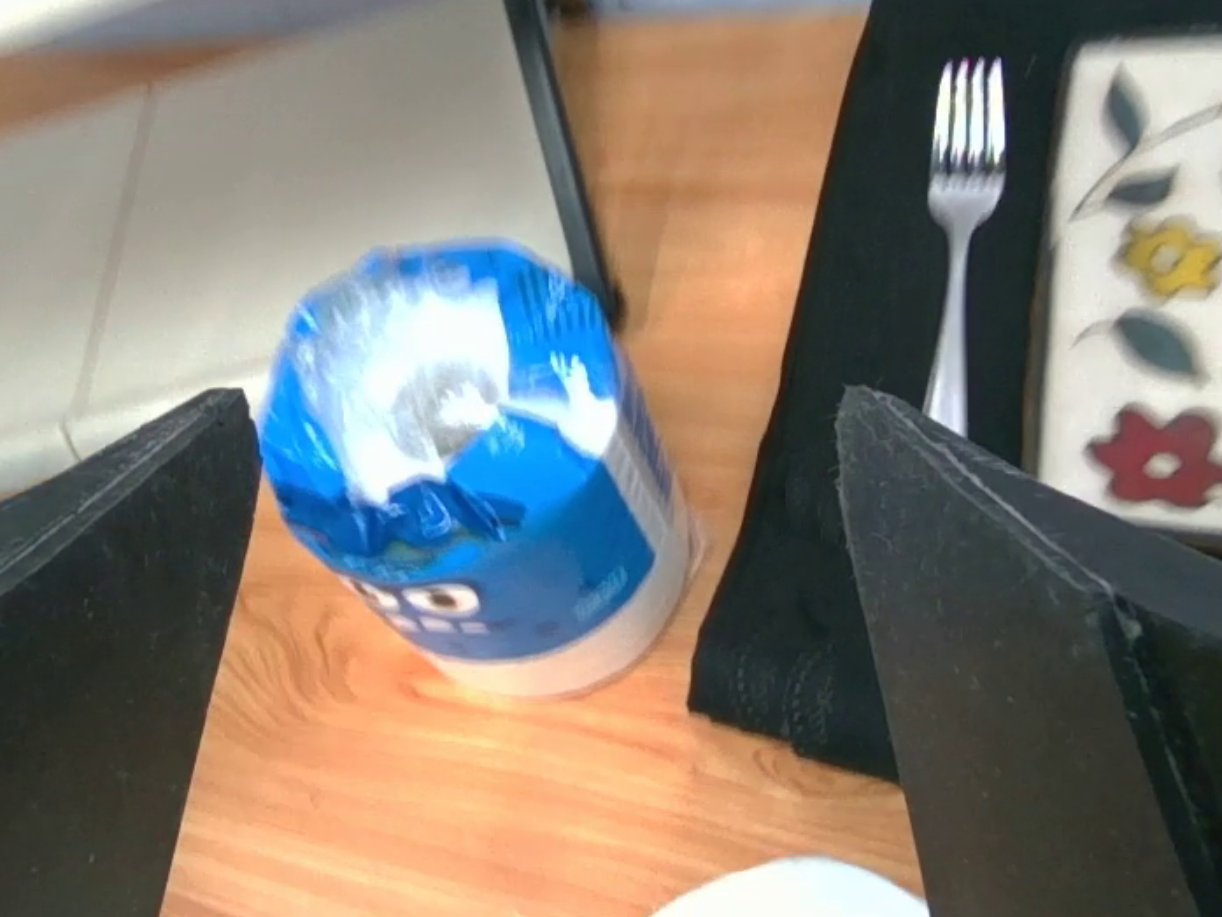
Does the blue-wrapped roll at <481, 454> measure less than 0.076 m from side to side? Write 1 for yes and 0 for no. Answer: 0
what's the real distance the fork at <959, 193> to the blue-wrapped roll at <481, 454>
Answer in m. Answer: 0.239 m
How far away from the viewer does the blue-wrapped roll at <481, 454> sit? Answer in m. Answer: 0.300 m
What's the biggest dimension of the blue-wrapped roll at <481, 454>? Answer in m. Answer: 0.152 m
